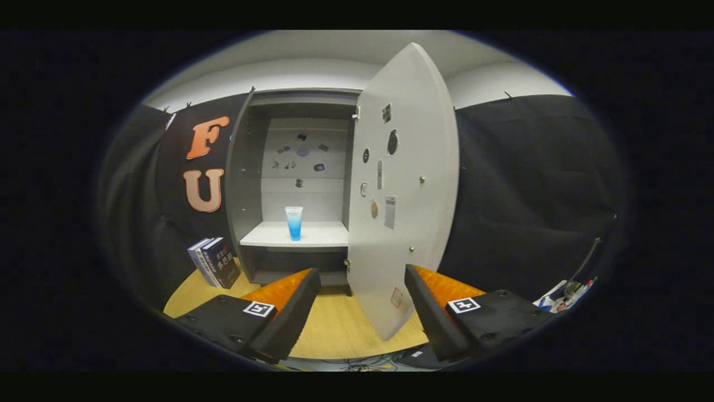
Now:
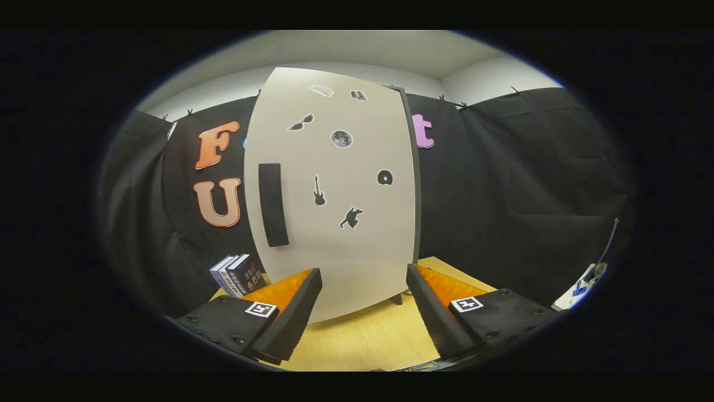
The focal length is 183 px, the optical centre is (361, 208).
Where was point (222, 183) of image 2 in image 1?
[208, 172]
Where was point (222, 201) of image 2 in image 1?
[207, 188]
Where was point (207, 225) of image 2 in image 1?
[192, 210]
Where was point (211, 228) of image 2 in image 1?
[194, 213]
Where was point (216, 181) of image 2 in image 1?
[203, 171]
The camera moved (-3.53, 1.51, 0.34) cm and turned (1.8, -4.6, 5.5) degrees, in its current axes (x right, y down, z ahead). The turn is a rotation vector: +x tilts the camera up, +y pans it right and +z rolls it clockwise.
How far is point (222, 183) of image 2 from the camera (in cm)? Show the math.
Match in image 1: (208, 172)
Lens distortion: too large to triangulate
Depth ≈ 67.1 cm
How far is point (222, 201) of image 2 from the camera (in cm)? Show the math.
Match in image 1: (207, 188)
Lens distortion: too large to triangulate
Depth ≈ 68.4 cm
